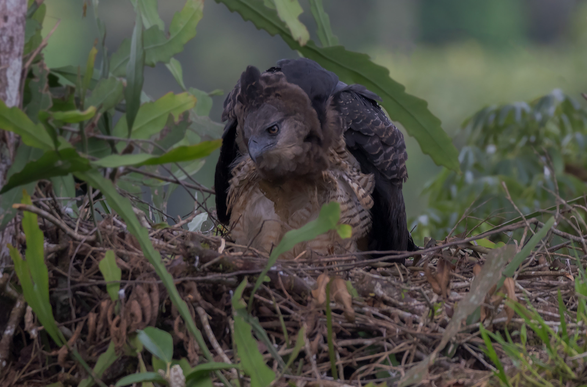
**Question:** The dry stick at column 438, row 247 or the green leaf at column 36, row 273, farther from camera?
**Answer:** The dry stick is further.

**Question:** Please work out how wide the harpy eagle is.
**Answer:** 37.8 cm wide.

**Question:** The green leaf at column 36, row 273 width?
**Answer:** 3.9 cm wide.

